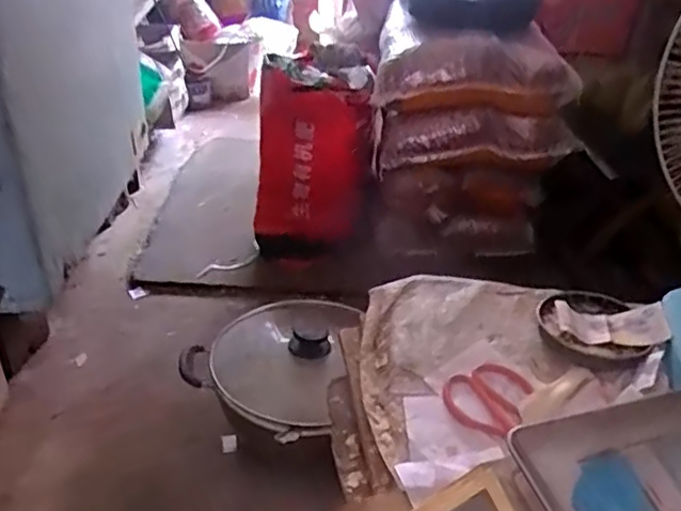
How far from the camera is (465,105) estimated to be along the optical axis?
1458 millimetres

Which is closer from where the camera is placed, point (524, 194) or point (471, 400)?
point (471, 400)

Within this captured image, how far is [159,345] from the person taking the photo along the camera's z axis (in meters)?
1.479

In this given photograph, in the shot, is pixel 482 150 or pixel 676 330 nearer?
pixel 676 330

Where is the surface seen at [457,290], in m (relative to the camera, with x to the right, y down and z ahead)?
(0.156, 0.046, 0.877)

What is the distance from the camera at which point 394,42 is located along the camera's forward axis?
1537 mm

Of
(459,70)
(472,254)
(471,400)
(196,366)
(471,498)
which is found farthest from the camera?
(472,254)

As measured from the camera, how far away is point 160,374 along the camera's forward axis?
1.294 meters

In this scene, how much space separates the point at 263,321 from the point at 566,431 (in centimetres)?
78.3

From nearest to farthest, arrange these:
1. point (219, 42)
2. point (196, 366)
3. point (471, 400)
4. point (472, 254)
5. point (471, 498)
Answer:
point (471, 498), point (471, 400), point (196, 366), point (472, 254), point (219, 42)

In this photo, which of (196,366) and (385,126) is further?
(385,126)

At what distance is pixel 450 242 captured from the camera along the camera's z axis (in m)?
1.638

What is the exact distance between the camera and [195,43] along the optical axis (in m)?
2.682

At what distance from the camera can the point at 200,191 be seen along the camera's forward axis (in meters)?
1.972

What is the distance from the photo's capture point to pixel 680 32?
701 millimetres

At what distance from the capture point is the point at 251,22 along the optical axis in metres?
2.747

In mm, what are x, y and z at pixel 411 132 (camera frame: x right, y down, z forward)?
(161, -279, 1490)

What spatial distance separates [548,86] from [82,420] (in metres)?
1.152

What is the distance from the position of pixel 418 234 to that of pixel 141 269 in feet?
2.287

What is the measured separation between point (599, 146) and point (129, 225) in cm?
123.4

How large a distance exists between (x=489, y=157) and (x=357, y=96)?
1.141ft

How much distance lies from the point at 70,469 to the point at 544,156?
115.9 centimetres

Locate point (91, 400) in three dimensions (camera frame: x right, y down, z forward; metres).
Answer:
(-0.470, 0.273, 1.240)
